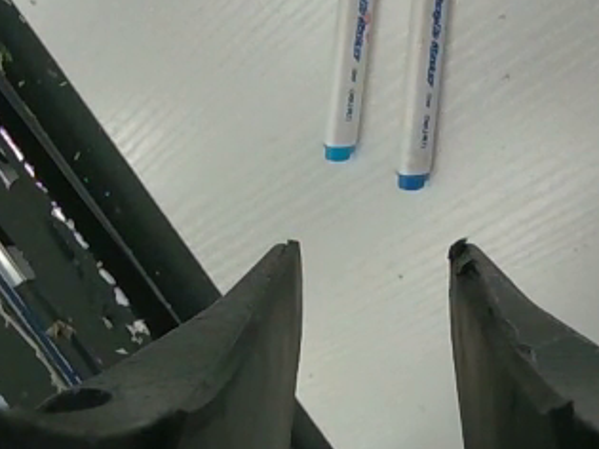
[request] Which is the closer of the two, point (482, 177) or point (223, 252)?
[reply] point (482, 177)
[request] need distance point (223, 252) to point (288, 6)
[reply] 111 millimetres
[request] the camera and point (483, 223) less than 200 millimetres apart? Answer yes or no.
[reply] no
